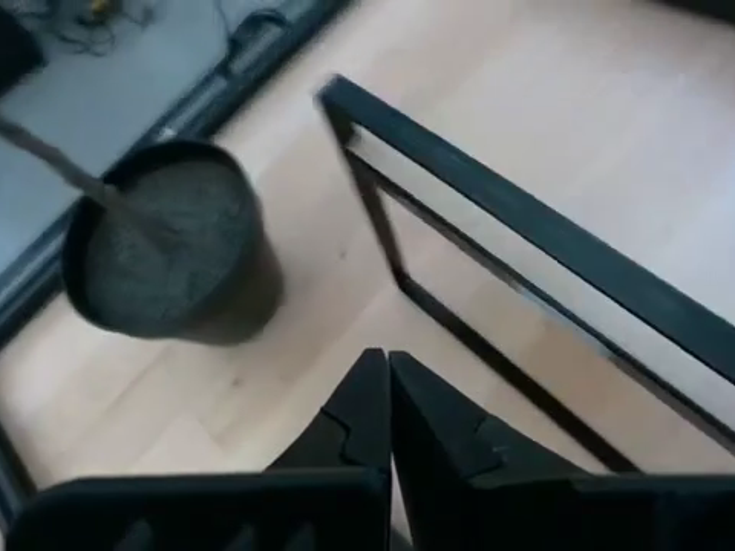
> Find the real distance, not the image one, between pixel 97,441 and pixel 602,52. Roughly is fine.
Around 18 in.
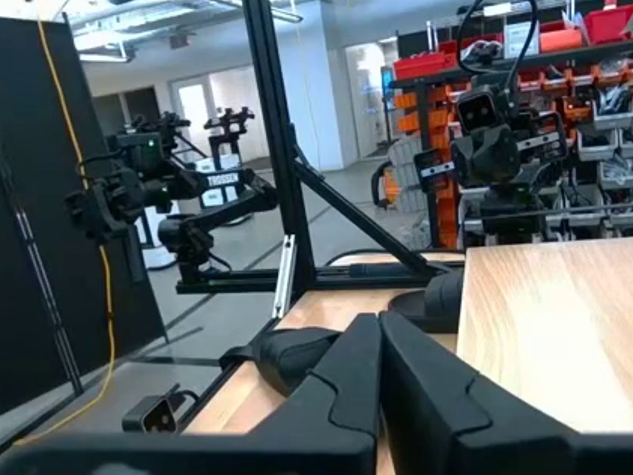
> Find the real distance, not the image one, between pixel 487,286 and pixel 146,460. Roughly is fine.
Around 16 in.
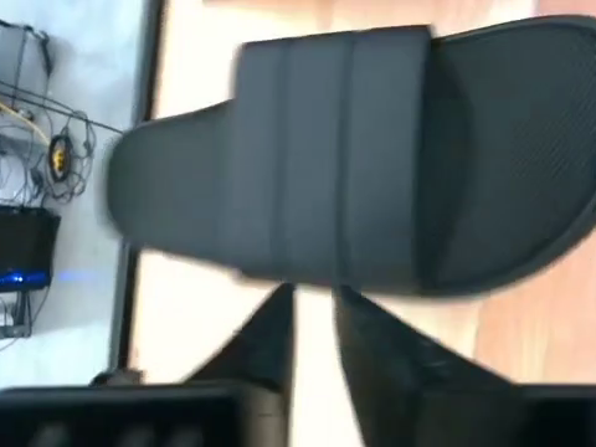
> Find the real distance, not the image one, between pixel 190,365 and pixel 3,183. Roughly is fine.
Around 104 in.
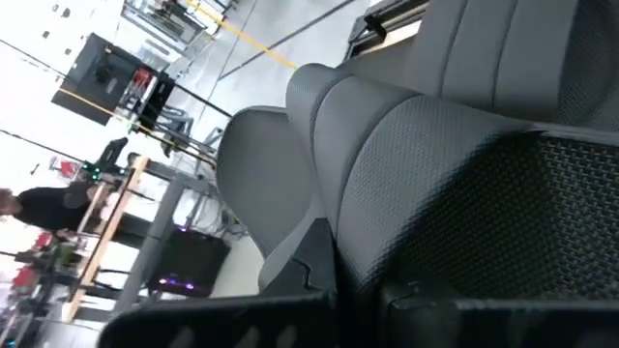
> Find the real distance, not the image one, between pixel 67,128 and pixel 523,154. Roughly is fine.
Around 145 in.
